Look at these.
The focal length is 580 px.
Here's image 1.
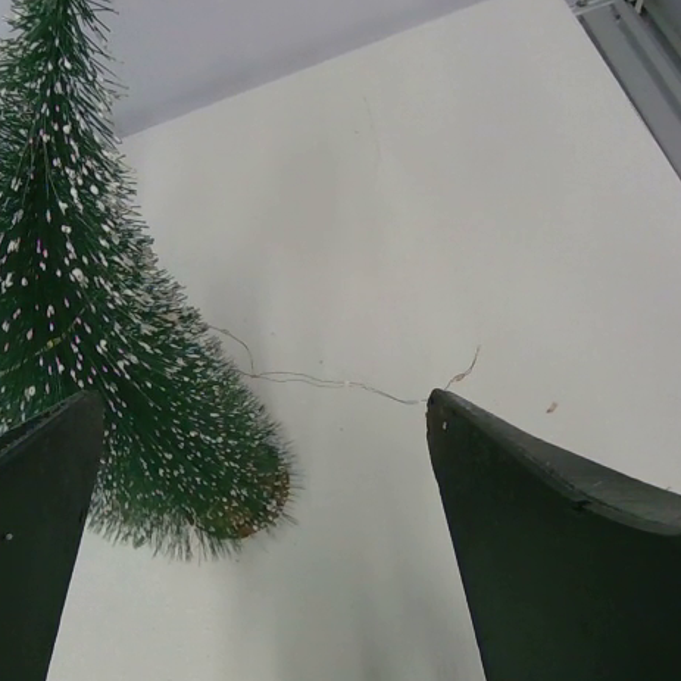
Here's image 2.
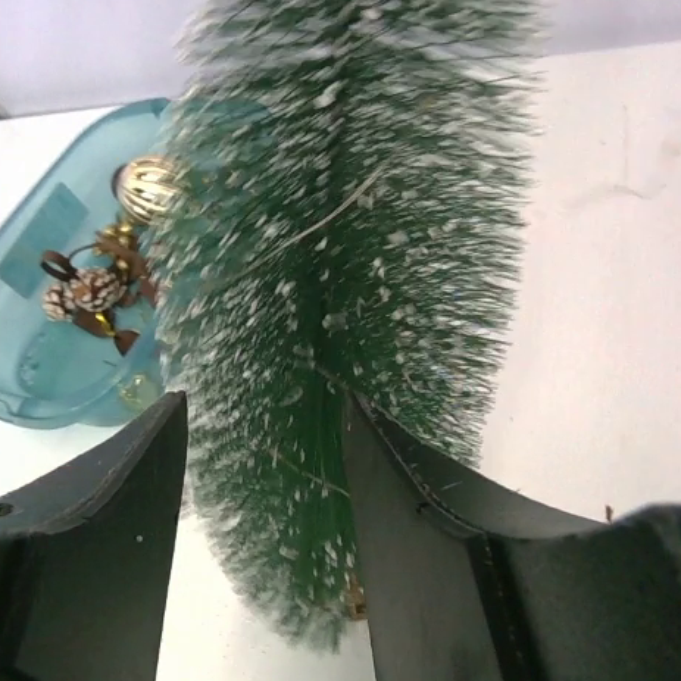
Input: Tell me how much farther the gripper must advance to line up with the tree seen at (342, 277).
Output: roughly 0.027 metres
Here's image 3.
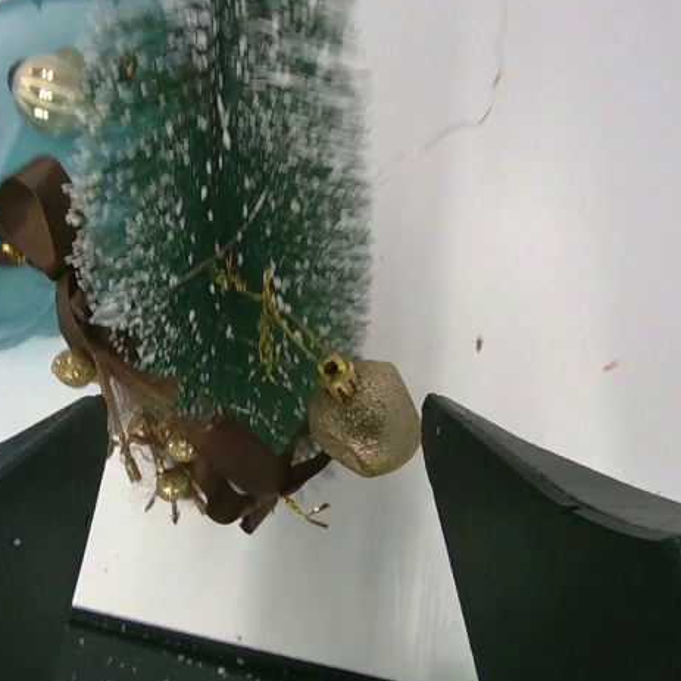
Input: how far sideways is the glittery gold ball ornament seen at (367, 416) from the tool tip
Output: right by 0.032 metres
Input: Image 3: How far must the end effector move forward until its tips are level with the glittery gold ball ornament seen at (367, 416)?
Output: roughly 0.013 metres
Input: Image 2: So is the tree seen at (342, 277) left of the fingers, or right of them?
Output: right
